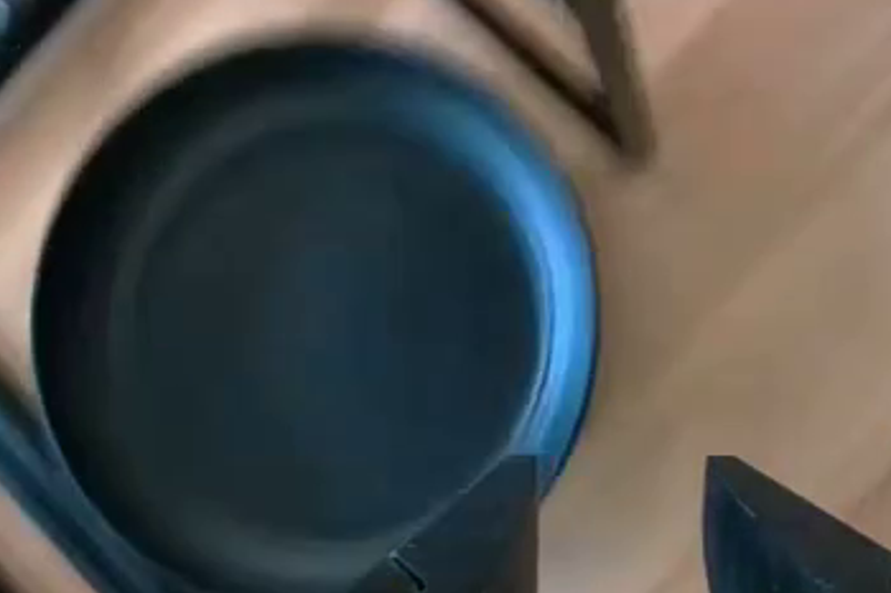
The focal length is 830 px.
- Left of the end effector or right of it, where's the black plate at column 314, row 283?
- Left
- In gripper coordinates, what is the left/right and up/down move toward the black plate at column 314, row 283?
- Left 3.8 inches; down 0.9 inches
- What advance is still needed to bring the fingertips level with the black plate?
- 7.4 inches
